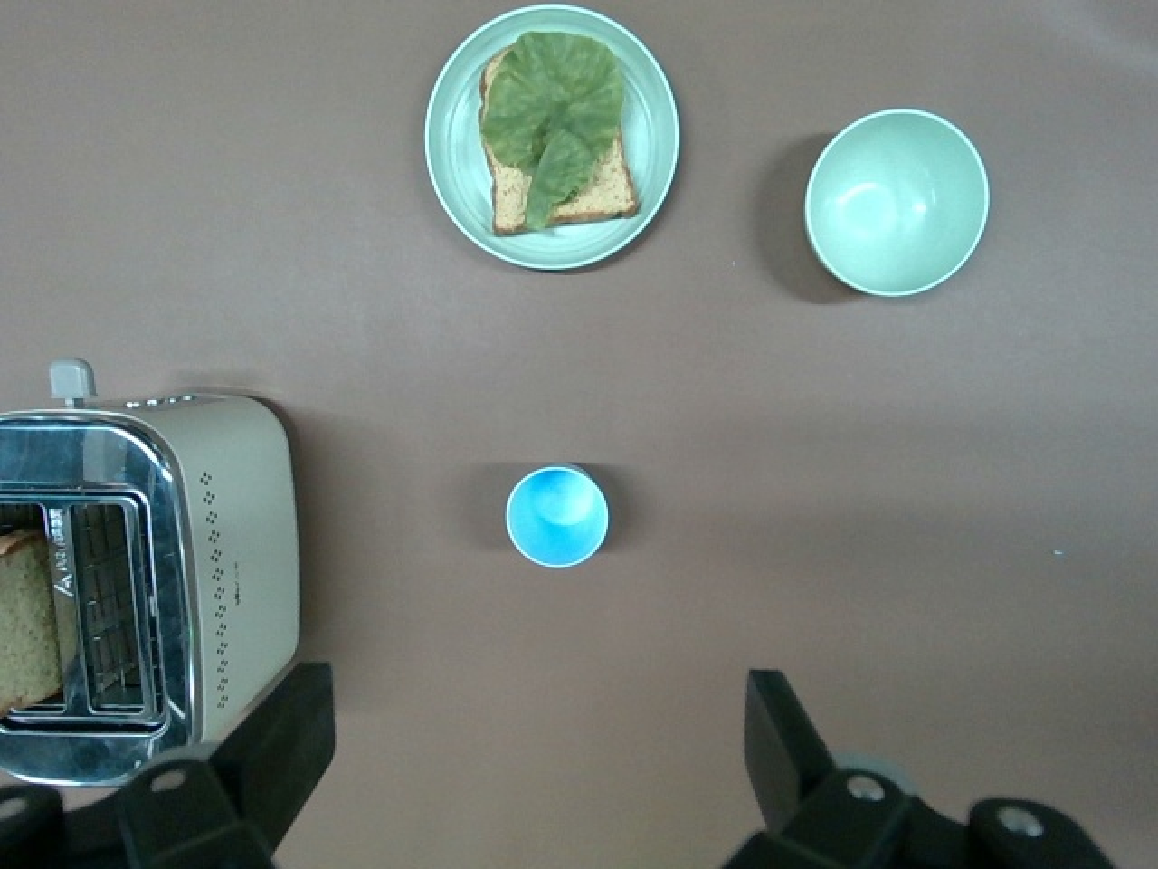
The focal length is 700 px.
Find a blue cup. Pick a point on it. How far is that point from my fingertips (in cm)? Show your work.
Where the fingertips would meet: pixel (540, 707), depth ≈ 16.4 cm
Blue cup: pixel (556, 507), depth ≈ 59.9 cm
Forward = object depth − fingertip depth = 59.9 − 16.4 = 43.5 cm
Right of the fingertips ≈ -1.4 cm
Down from the fingertips ≈ -0.6 cm
Total distance = √(forward² + right² + down²) = √(43.5² + (-1.4)² + (-0.6)²) = 43.5 cm
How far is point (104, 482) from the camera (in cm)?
44.0
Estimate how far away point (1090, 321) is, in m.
0.577
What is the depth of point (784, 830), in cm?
9.1
